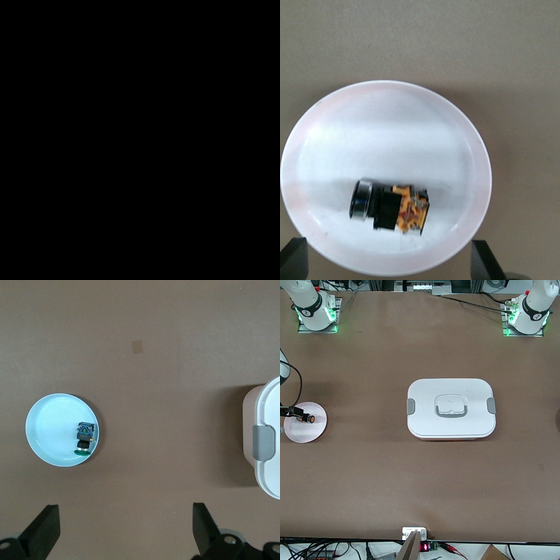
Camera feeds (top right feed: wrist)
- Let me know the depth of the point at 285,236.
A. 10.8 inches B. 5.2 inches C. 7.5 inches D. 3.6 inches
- A
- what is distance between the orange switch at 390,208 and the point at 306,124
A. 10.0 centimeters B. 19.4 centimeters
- A
